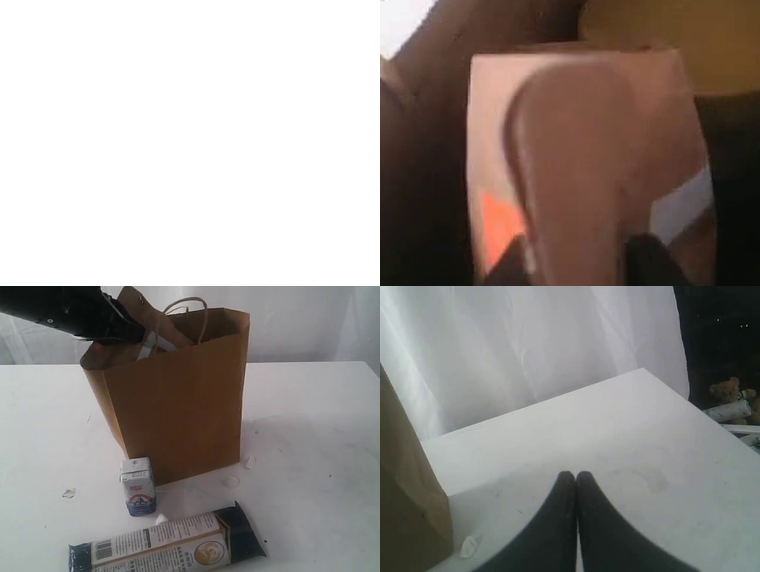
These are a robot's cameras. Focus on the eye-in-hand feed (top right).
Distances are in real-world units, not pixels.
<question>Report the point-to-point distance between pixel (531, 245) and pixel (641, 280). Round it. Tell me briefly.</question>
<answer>Around 0.02 metres, point to point.</answer>
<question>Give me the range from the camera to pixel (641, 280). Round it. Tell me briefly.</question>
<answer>I'd say 0.10 metres.</answer>
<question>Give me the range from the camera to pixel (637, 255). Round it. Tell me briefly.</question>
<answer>Looks like 0.11 metres.</answer>
